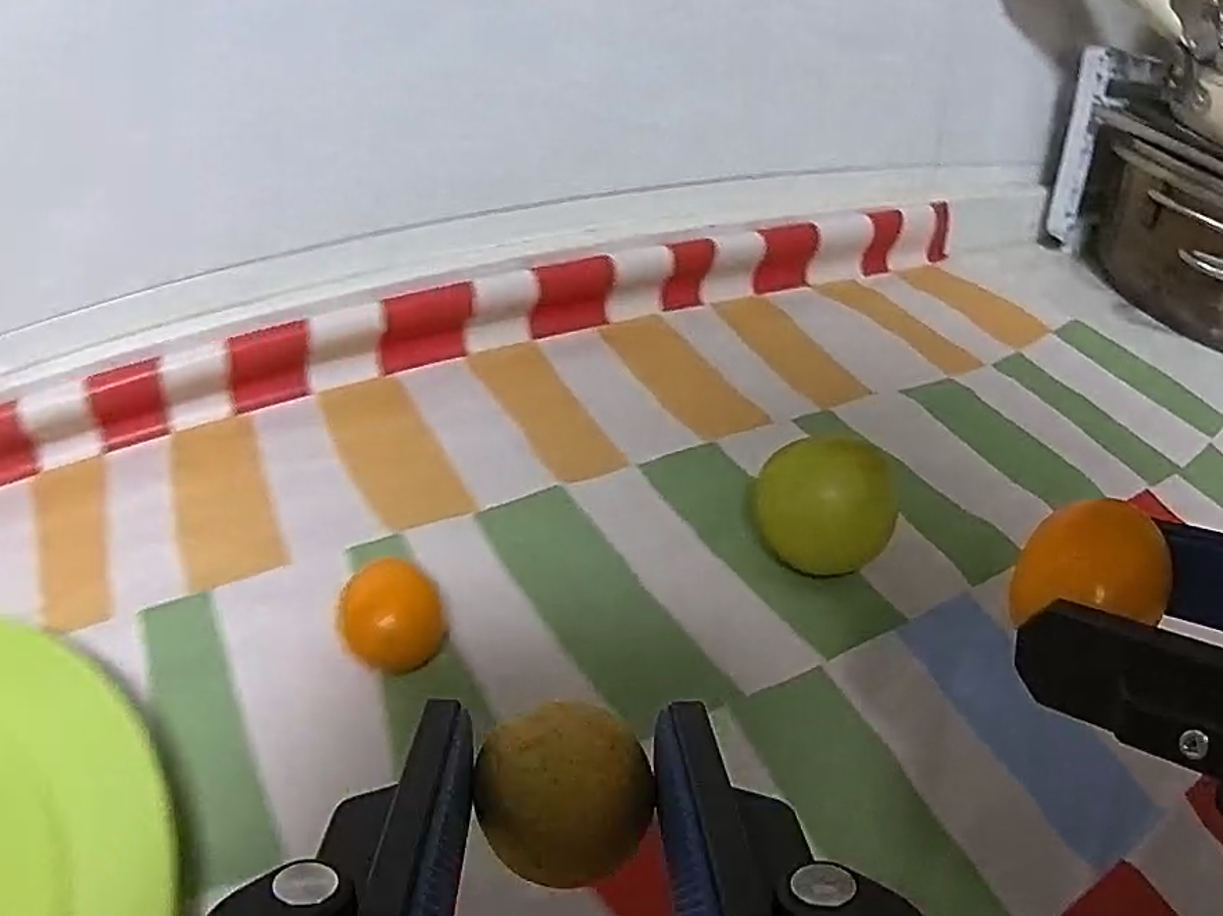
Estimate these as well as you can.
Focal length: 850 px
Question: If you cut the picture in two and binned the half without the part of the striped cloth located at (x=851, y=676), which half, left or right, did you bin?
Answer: left

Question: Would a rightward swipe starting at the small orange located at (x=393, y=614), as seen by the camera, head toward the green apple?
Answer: yes

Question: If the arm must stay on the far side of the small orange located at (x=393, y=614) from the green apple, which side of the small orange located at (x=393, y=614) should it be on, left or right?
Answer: left

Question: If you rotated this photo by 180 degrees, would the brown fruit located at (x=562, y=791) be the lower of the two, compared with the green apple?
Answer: no

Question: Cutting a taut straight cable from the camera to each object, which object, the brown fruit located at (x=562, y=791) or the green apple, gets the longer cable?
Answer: the green apple

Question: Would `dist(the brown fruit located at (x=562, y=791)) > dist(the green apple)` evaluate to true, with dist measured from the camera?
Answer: no

